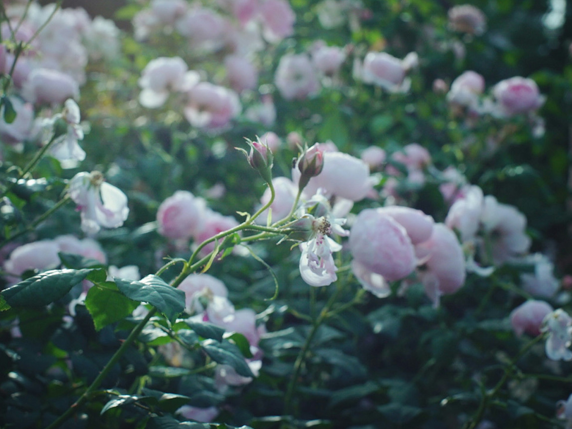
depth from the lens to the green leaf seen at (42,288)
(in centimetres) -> It's 41.9 cm away.
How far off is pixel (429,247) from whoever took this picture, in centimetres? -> 62.8 cm, roughly.
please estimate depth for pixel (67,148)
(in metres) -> Somewhere near 0.569 m.
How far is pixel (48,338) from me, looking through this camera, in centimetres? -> That's 55.3 cm.
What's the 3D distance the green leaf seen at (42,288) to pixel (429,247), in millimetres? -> I get 334 mm.
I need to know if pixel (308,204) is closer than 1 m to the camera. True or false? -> true
